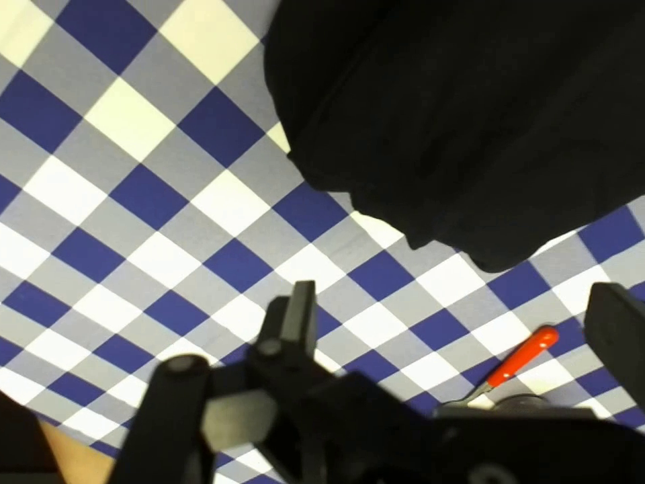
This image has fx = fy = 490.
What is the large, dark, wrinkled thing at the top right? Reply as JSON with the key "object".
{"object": "black cloth"}
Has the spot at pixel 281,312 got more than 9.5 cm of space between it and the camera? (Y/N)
Y.
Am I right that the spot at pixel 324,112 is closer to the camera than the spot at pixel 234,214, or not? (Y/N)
Y.
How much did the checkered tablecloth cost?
Can't tell from the photo.
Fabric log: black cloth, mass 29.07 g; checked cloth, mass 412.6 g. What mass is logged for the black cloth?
29.07 g
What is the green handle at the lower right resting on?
The handle is red-orange, and it's on a checked cloth.
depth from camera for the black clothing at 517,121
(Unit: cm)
30.2 cm.
